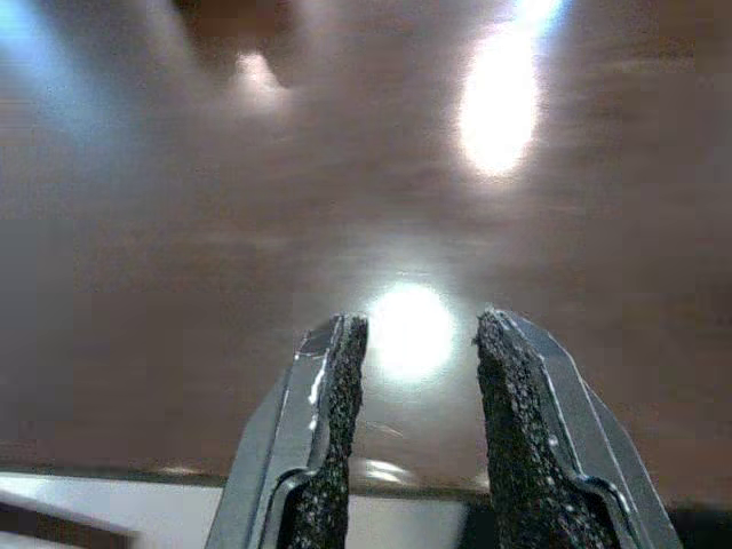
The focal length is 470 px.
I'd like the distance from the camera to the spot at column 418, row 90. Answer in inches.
11.2 inches

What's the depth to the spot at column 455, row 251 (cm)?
20.2 centimeters

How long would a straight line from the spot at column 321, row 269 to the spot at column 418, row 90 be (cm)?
14.4 centimeters

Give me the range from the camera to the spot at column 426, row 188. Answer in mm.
229 millimeters

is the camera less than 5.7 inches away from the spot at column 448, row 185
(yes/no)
no

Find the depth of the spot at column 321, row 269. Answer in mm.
204 millimeters

